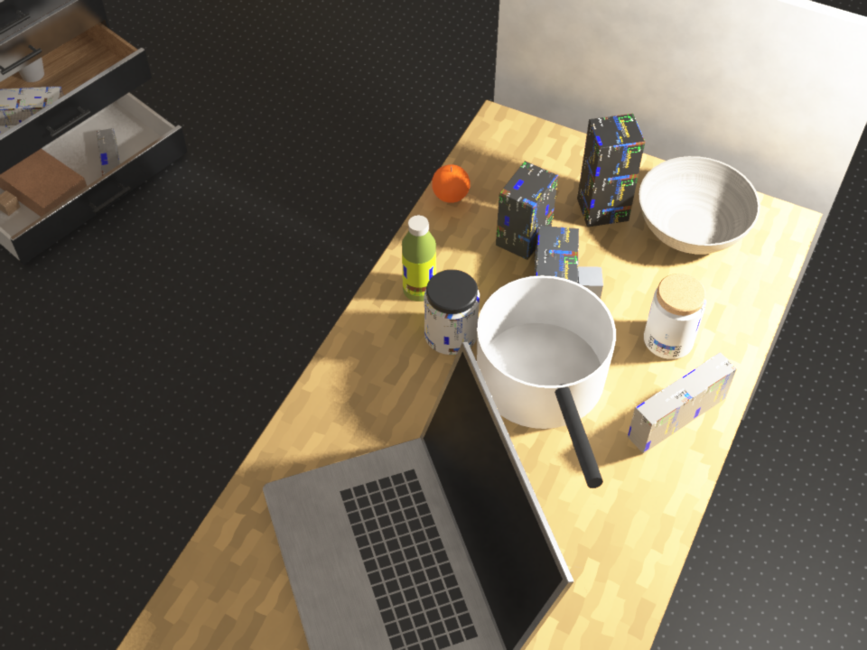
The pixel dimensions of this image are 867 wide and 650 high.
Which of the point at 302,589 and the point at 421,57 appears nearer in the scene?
the point at 302,589

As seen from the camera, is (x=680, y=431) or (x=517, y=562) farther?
(x=680, y=431)

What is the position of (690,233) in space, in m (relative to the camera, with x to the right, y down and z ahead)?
(0.428, -0.153, 1.955)

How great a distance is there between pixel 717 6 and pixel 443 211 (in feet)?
1.796

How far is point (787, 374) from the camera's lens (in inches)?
106.29

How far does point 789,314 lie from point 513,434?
4.298ft

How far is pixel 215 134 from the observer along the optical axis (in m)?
3.152

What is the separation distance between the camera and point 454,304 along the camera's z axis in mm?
1723

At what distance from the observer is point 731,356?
1814mm

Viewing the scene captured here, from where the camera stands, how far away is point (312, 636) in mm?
1535

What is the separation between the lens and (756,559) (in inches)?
95.59

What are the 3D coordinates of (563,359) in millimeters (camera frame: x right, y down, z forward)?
(199, 53, 1804)

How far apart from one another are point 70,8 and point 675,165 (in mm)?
1630

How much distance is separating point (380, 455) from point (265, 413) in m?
0.986

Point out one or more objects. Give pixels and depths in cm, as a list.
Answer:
- laptop (423,536): 161.8 cm
- bowl (698,204): 198.9 cm

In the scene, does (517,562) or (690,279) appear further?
(690,279)

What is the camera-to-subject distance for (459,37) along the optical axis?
3.385 m

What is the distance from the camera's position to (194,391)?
105.02 inches
